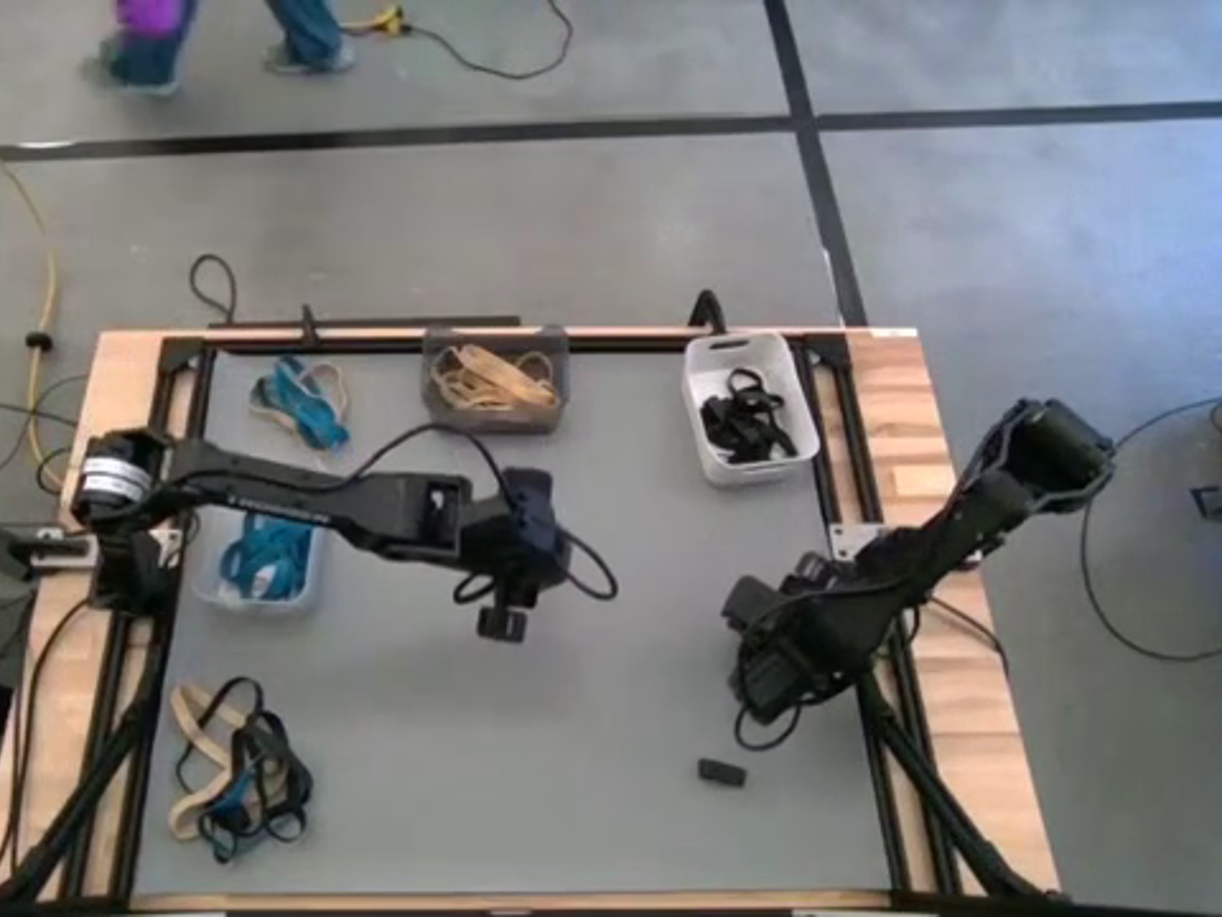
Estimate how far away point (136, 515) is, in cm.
67.3
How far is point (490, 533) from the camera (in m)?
0.735
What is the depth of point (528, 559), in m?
0.810
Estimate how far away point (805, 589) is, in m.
0.927
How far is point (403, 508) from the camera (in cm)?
72.8
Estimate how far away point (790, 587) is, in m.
0.946
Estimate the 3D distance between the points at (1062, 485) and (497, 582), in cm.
52.4
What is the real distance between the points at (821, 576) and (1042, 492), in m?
0.254
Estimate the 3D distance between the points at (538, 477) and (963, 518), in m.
0.394
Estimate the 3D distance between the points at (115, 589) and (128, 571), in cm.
3.4
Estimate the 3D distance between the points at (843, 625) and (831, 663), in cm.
3.9
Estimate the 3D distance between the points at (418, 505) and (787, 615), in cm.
43.1
